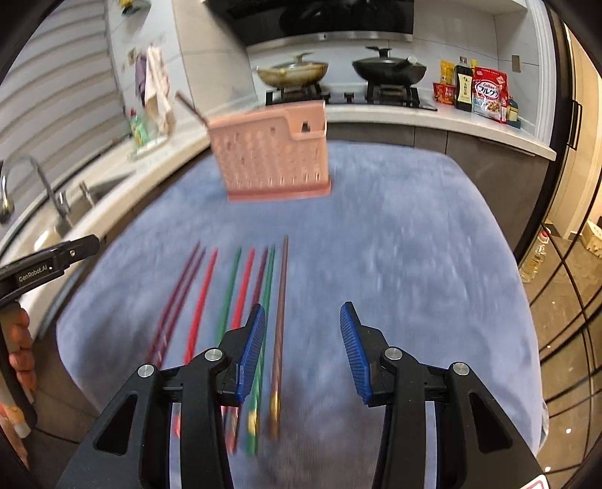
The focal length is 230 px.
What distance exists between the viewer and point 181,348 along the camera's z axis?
0.681ft

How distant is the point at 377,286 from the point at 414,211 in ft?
0.503

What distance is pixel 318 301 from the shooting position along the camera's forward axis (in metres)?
0.235

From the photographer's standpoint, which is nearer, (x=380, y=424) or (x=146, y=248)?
(x=380, y=424)

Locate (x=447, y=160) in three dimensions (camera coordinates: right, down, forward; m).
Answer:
(0.346, -0.220, 0.447)

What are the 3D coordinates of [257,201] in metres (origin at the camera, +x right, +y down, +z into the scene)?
(-0.075, -0.087, 0.385)

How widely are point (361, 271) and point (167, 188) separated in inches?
22.66

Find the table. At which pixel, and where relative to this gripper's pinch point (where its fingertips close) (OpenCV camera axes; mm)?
(414,263), offset (130, -24, 123)

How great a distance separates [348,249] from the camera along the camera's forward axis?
11.08 inches

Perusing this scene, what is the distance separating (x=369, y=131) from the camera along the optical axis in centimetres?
67.9

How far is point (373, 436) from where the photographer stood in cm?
13.5

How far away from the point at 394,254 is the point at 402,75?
80.8cm

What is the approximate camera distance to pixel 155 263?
30.6 cm

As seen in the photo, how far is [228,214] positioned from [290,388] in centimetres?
28.7

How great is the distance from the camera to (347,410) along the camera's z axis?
0.510ft

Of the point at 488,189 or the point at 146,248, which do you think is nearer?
the point at 146,248

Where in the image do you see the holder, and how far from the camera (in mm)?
[271,154], 326 mm

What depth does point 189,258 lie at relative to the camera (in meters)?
0.303

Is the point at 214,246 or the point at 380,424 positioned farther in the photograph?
the point at 214,246
